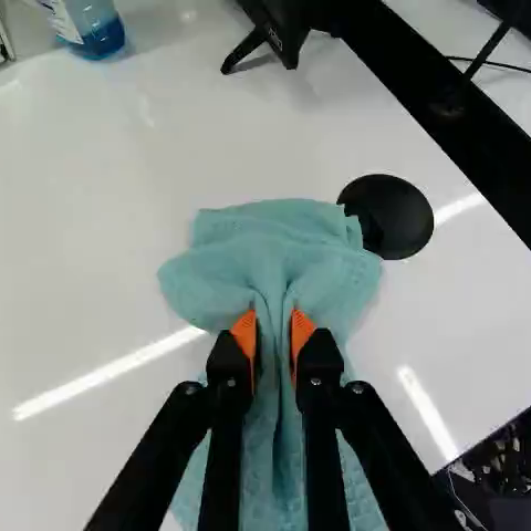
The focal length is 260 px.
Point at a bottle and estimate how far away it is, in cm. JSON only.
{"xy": [89, 24], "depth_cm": 28.0}
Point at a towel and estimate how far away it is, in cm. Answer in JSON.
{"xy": [271, 257], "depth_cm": 20.8}
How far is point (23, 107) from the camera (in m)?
0.293
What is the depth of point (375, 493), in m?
0.102
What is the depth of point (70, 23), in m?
0.272
